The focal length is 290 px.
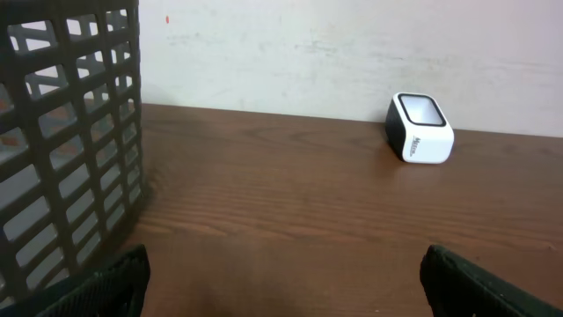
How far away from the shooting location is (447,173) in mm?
476

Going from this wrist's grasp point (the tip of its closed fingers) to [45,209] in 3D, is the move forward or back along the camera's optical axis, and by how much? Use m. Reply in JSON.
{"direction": "forward", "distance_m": 0.085}

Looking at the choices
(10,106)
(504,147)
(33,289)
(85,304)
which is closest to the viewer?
(85,304)

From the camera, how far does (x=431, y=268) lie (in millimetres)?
90

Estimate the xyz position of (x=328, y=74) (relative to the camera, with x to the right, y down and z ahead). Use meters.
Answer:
(0.091, -0.170, 0.574)

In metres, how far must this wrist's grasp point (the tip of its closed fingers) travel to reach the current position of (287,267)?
0.212

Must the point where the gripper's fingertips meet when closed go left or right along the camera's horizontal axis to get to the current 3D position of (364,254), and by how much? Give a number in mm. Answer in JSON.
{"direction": "right", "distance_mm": 91}

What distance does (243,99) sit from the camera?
598mm

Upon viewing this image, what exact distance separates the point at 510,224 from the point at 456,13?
1.259 feet

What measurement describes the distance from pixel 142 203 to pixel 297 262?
0.200 m

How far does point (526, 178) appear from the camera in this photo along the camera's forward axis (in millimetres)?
488

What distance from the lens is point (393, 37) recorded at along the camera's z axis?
1.772ft

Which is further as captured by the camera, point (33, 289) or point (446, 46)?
point (446, 46)

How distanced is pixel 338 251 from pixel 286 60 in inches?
15.14

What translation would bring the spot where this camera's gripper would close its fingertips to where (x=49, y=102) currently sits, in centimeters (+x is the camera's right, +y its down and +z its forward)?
(-13.0, -6.5, 6.3)

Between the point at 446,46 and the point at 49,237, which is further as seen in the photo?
the point at 446,46

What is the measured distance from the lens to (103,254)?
0.827 feet

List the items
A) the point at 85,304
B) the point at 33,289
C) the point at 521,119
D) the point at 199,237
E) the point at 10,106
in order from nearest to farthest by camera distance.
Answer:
the point at 85,304, the point at 10,106, the point at 33,289, the point at 199,237, the point at 521,119

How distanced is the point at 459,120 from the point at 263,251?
0.558 meters

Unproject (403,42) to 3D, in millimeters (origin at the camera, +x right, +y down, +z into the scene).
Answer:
(230, -223, 545)

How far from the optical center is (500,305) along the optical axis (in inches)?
2.47

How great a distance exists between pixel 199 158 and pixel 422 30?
471mm

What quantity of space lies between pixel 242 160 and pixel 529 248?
0.396 metres

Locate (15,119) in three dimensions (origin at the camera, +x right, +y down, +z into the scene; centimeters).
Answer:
(-13.3, -2.0, 14.0)

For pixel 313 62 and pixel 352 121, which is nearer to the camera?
pixel 313 62

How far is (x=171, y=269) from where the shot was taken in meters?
0.277

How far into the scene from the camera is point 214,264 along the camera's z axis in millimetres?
286
